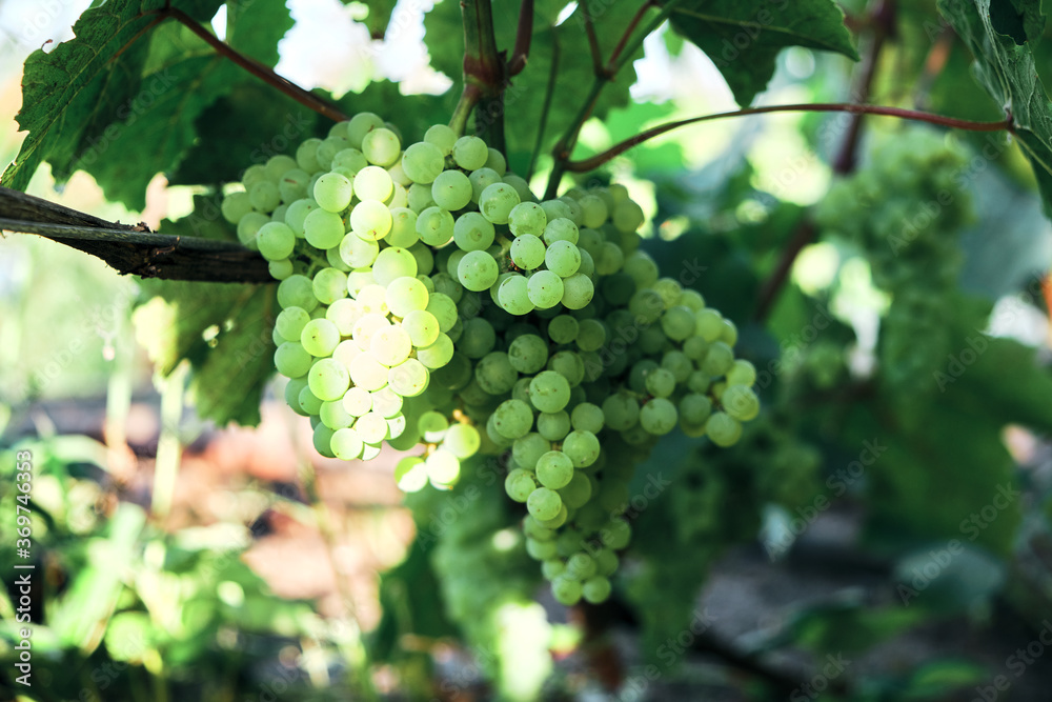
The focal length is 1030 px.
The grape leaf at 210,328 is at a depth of 16.5 inches.
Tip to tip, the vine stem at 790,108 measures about 5.9 inches.
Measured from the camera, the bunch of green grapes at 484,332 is 12.3 inches away.
